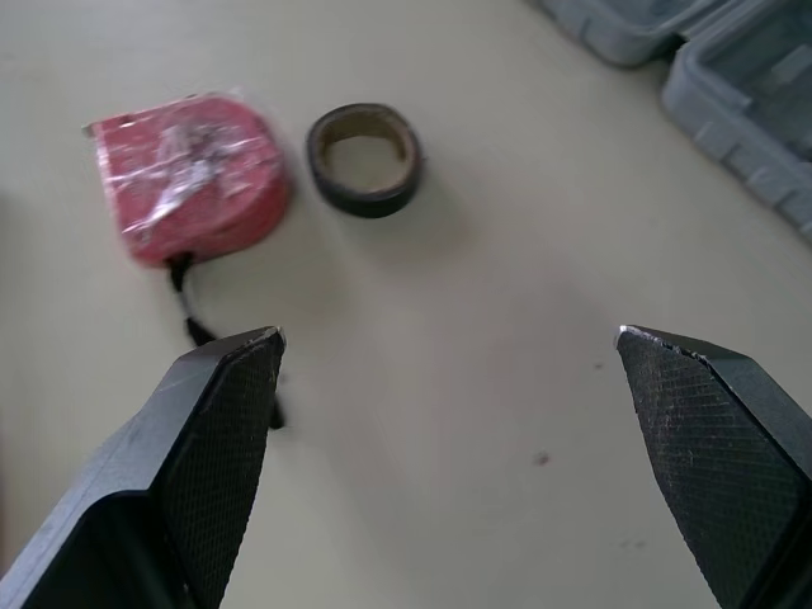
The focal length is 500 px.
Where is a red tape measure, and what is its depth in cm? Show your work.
Pixel: (190, 171)
Edges: (122, 239), (288, 196)
Apparent size = √((288 - 122)² + (239 - 196)²) = 171 px
Physical size ≈ 5.4 cm
Distance from the camera = focal length × physical size / apparent size = 500 × 5.4 / 171 = 15.8 cm
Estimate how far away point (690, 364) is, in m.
0.078
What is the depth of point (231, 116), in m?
0.170
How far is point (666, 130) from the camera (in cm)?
19.5
